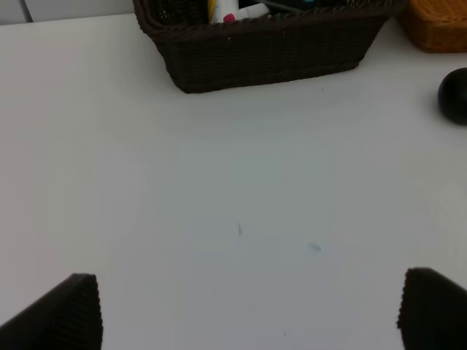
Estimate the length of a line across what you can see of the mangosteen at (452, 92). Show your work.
Real span ≈ 5.6 cm
Opposite edges: (452, 71), (452, 121)
Apparent span = 121 − 71 = 50 px
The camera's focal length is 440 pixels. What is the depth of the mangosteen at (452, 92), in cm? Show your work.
Depth = focal length × real span ÷ apparent span = 440 × 5.6 ÷ 50 = 49.3 cm
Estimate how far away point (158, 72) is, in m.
0.56
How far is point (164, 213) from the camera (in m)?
0.44
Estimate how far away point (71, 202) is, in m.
0.44
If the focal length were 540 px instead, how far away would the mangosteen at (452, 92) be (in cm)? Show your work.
Depth = focal length × real span ÷ apparent span = 540 × 5.6 ÷ 50 = 60.5 cm
